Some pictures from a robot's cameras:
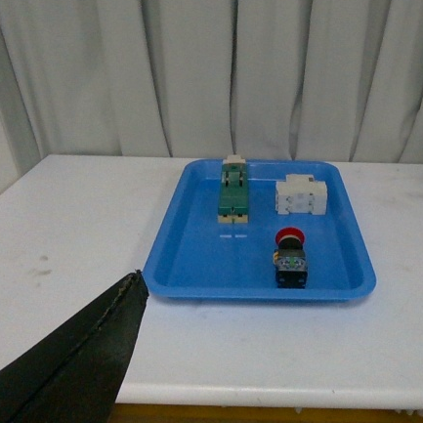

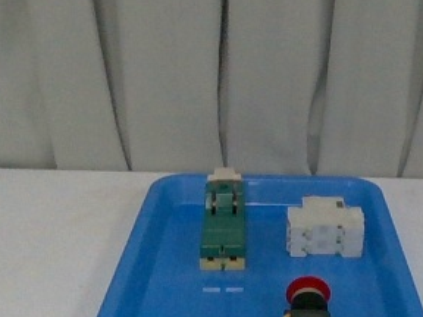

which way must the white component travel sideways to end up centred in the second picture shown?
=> left
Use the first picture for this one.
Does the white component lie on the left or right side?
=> right
